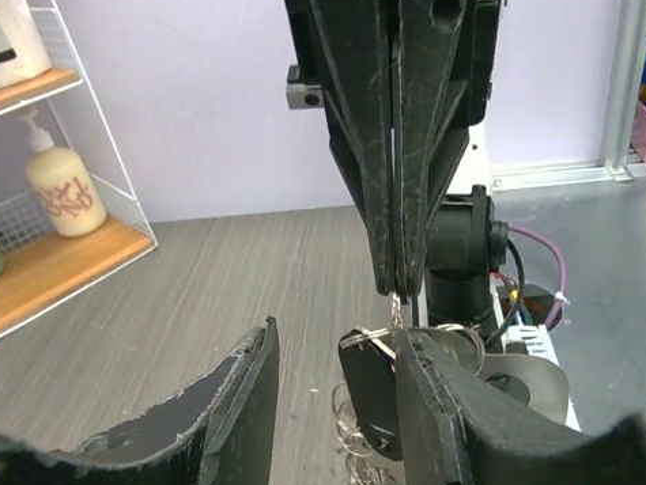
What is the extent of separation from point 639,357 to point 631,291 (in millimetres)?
98

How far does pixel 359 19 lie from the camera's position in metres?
0.15

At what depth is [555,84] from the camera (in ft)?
2.37

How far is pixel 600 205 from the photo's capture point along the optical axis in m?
0.68

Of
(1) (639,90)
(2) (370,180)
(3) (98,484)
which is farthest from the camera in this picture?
(1) (639,90)

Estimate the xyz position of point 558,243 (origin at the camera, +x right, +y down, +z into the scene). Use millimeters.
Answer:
(285, 1, 632)

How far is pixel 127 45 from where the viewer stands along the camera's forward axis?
2.463ft

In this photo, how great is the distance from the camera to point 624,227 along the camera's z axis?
25.03 inches

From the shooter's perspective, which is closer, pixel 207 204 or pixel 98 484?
pixel 98 484

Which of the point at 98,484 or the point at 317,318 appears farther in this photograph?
the point at 317,318

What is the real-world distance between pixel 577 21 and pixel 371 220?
0.66 m

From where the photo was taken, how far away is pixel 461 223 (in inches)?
18.23

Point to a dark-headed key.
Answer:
(371,398)

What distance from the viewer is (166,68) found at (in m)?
0.76

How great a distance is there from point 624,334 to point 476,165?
22.6cm

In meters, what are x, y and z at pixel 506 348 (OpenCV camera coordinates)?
(0.179, 0.103, 0.506)

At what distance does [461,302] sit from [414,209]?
384 millimetres

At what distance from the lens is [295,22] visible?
18.3cm
